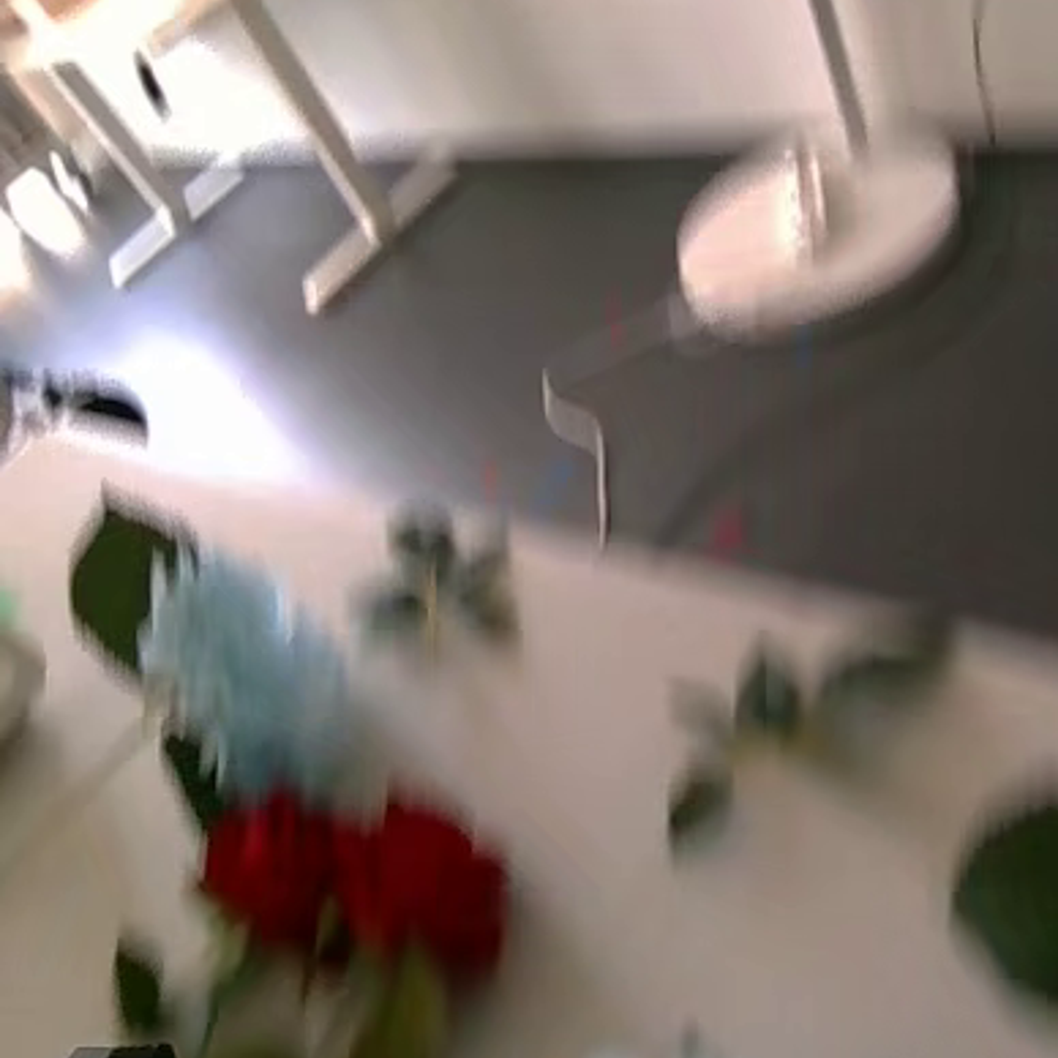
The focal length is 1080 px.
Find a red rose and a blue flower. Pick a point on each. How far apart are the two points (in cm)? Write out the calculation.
Red rose: pixel (424, 879), depth ≈ 44.8 cm
Blue flower: pixel (257, 691), depth ≈ 55.5 cm
Offset in the image plane ≈ 12.6 cm
Depth offset = 55.5 - 44.8 = 10.7 cm
Total distance = √(offset in the image plane² + depth offset²) = √(12.6² + 10.7²) = 16.5 cm
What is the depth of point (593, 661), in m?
0.577
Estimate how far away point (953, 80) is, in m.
2.023
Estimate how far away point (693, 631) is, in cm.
56.3
